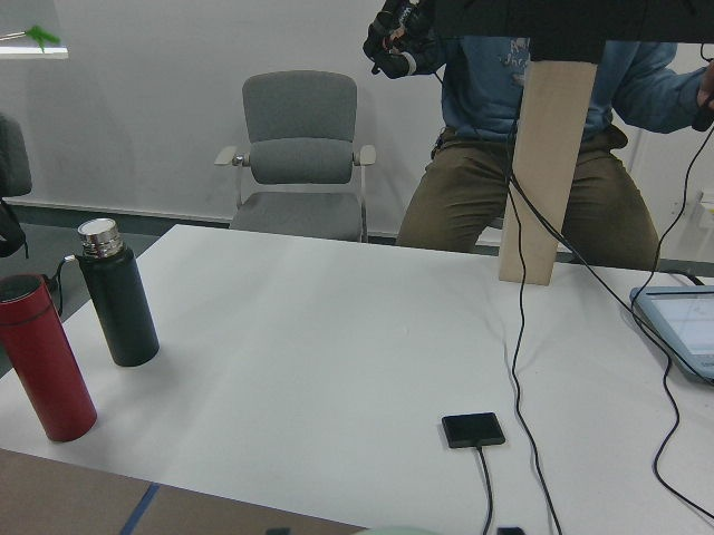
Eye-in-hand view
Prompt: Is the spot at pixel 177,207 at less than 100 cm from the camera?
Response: No

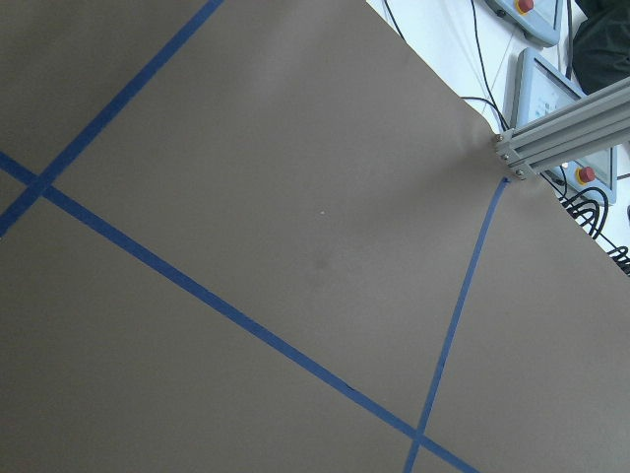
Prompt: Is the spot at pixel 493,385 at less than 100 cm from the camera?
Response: Yes

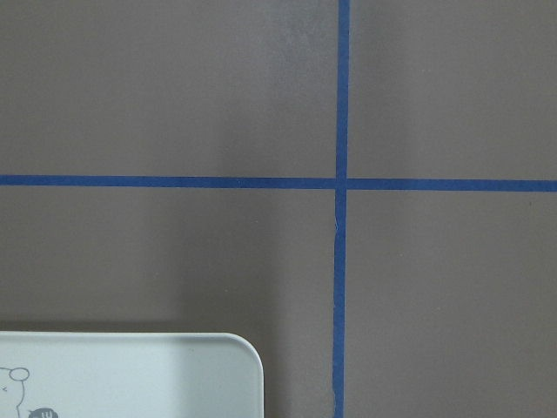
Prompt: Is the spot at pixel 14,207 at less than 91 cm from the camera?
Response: Yes

